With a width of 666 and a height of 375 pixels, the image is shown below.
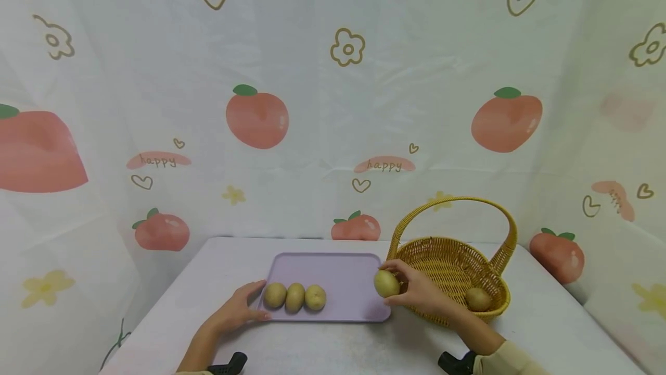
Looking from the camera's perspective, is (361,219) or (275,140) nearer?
(275,140)

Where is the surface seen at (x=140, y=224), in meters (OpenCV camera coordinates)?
(-0.590, 0.124, 0.730)

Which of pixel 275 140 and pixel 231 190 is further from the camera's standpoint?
pixel 231 190

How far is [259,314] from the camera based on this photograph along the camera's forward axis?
1.650 feet

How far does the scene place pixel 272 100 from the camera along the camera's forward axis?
0.575m

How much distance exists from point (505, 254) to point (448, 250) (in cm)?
16.1

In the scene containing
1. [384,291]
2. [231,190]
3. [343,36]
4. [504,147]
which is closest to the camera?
[384,291]

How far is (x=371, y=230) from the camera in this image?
2.498 ft

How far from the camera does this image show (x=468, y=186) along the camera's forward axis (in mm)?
682

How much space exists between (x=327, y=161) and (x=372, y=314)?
0.413 metres

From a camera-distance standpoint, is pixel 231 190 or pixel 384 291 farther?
pixel 231 190

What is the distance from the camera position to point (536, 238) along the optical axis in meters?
0.724

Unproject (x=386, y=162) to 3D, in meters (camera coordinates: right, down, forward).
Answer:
(0.135, -0.073, 0.649)

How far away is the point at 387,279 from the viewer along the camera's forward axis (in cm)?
46.9

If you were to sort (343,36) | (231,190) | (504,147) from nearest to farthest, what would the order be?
(343,36) < (504,147) < (231,190)

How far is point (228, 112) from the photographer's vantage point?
0.590m

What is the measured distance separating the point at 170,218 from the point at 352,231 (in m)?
0.560

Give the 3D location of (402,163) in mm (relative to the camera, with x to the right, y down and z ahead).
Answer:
(177, -72, 649)

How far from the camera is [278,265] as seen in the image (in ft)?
2.161

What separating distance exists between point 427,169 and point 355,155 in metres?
0.204

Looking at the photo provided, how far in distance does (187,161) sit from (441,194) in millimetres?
721

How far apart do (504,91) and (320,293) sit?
0.662m

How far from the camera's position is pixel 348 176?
65.8 cm
